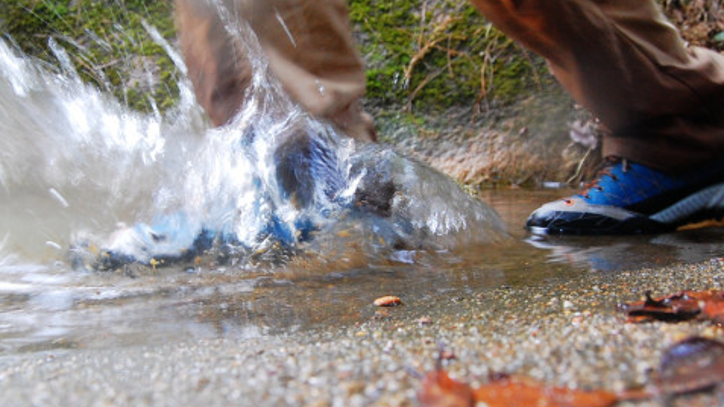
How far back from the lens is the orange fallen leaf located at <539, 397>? Around 37.4 centimetres
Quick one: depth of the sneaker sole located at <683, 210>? Around 100.6 centimetres
